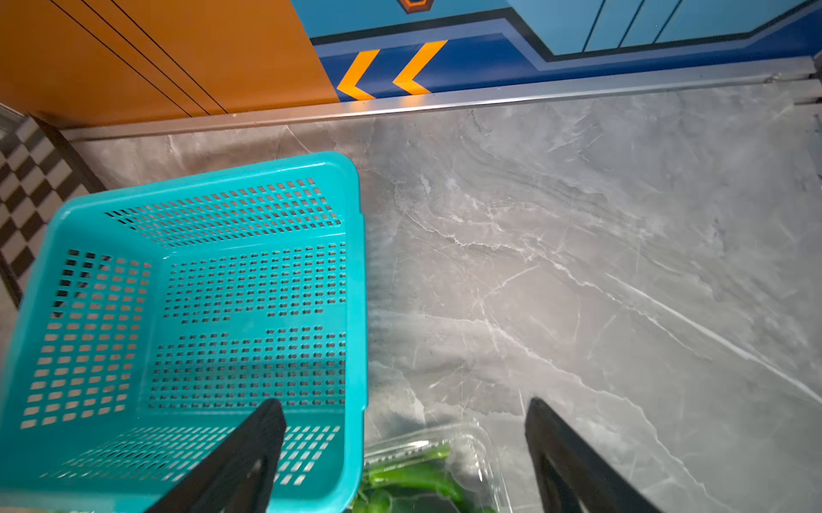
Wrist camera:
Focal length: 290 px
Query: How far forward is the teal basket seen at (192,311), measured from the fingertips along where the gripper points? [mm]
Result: Approx. 233 mm
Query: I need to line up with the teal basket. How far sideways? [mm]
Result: 271 mm to the left
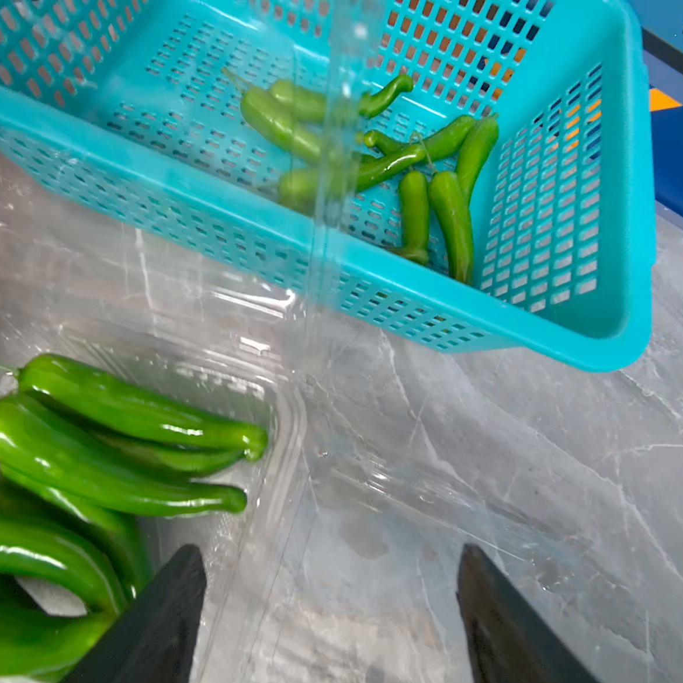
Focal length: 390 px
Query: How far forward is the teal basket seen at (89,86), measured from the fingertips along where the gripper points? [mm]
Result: Approx. 238 mm
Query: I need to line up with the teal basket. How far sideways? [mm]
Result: 160 mm to the left
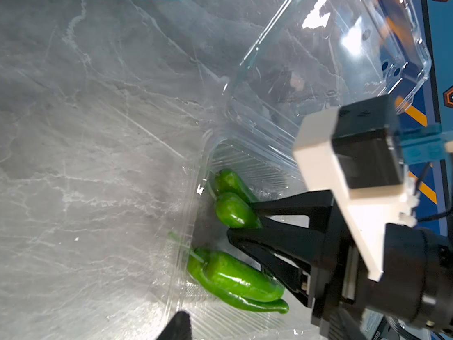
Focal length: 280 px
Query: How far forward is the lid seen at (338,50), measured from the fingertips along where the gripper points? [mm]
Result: Approx. 389 mm
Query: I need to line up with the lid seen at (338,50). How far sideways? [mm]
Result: 115 mm to the right
